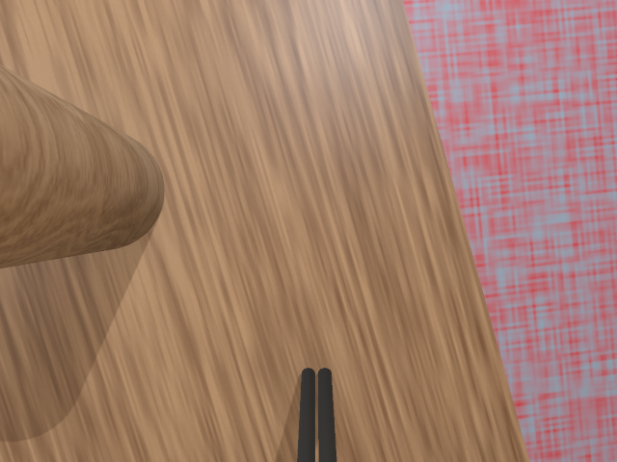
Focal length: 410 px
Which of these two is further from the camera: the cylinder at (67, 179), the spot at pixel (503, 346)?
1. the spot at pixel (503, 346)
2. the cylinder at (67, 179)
1
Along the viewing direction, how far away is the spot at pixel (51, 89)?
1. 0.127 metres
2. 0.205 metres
1
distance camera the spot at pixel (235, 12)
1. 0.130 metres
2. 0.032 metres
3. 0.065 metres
1
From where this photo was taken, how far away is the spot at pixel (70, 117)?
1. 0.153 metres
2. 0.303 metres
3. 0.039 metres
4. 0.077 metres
4
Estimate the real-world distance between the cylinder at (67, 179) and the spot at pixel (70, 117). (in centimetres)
1.4 centimetres
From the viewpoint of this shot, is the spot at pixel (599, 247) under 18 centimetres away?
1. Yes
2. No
1
